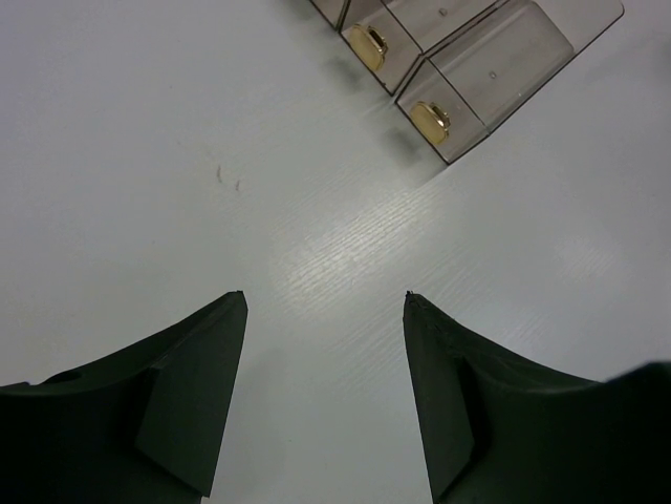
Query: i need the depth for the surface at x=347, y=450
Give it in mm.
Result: 310 mm
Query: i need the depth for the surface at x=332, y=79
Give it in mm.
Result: 366 mm
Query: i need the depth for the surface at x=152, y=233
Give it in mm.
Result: 305 mm
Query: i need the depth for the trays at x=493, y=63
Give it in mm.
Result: 413 mm
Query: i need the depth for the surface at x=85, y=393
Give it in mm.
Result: 60 mm
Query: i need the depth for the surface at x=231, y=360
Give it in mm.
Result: 133 mm
